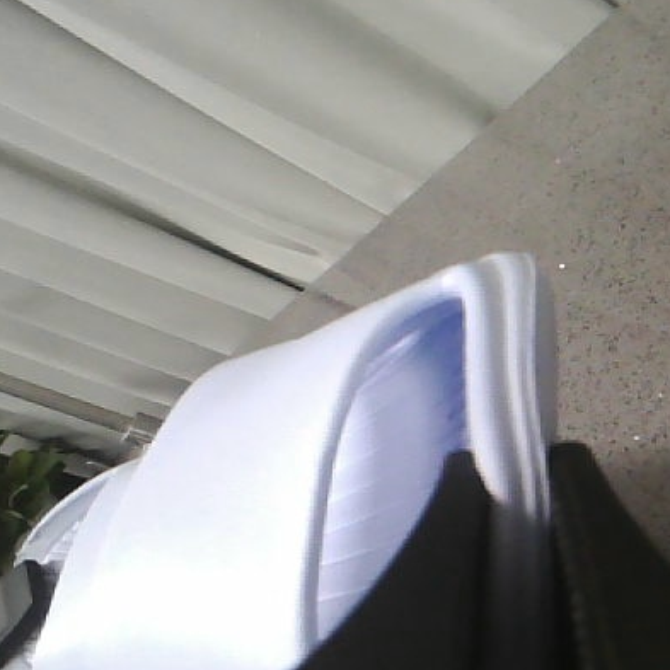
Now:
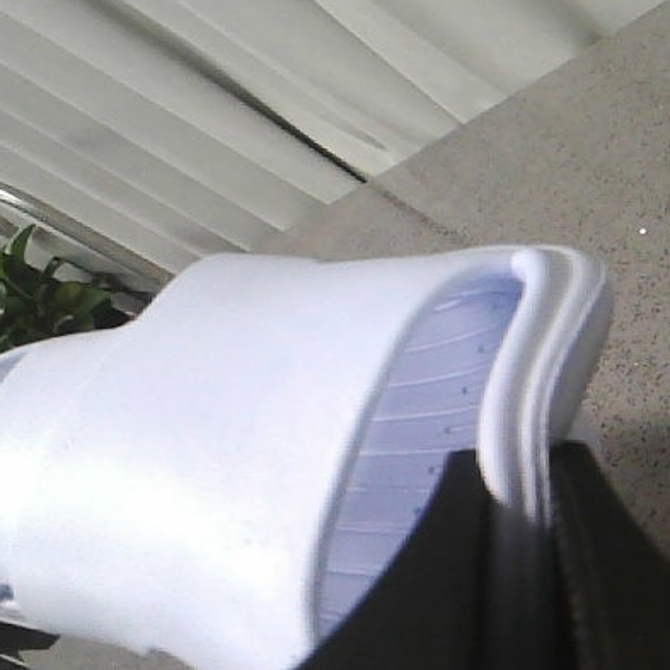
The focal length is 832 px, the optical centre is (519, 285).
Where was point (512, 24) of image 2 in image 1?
[415, 117]
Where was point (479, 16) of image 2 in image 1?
[384, 115]
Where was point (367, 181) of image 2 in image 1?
[304, 289]
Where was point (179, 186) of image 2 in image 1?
[120, 330]
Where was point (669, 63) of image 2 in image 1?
[558, 124]
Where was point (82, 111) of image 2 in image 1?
[15, 274]
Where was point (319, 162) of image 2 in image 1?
[256, 279]
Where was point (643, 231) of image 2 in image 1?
[562, 265]
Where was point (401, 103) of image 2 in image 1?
[326, 207]
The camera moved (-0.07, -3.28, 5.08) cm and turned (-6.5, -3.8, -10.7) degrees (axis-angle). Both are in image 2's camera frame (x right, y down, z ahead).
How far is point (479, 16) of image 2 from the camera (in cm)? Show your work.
In image 1: (384, 115)
Lens distortion: small
With the camera's turn undone = (384, 115) rotated by (6.5, 3.8, 10.7) degrees = (480, -2)
Disparity in y = -2 - 16 = -18 px
Pixels from centre = -2 - 285 = -287 px
Depth = (focal length * move down - pixels from centre * move ahead) / disparity = (832 * (-3.28) - (-287) * 5.08) / (-18) = (-2728.96 - (-1457.96)) / (-18) = -1271 / (-18) = 70.6 cm
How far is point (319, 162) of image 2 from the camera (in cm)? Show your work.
In image 1: (256, 279)
Lens distortion: small
With the camera's turn undone = (256, 279) rotated by (6.5, 3.8, 10.7) degrees = (327, 142)
Disparity in y = 142 - 162 = -20 px
Pixels from centre = 142 - 285 = -143 px
Depth = (focal length * move down - pixels from centre * move ahead) / disparity = (832 * (-3.28) - (-143) * 5.08) / (-20) = (-2728.96 - (-726.44)) / (-20) = -2002.52 / (-20) = 100.1 cm
